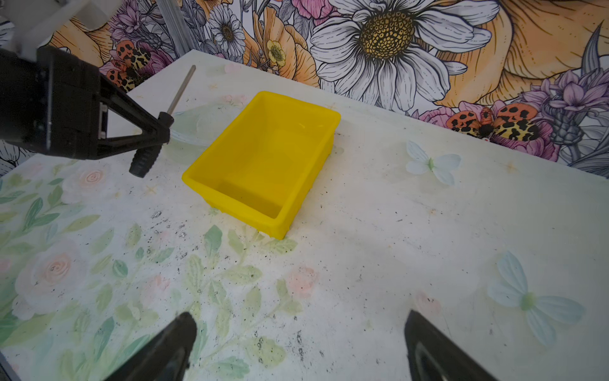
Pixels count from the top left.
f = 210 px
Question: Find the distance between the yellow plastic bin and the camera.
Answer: 16.6 inches.

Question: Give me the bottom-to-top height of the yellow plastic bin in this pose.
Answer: 3.0 inches.

